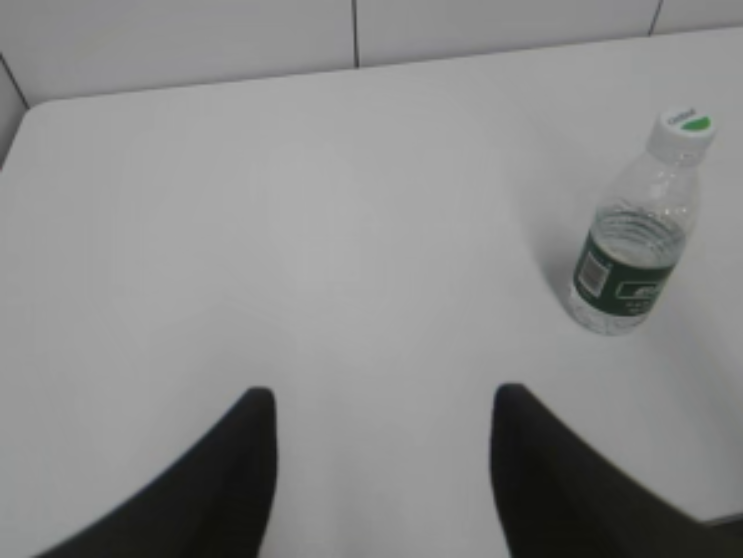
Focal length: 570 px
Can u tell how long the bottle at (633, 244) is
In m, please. 0.165
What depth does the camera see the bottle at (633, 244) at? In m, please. 0.366
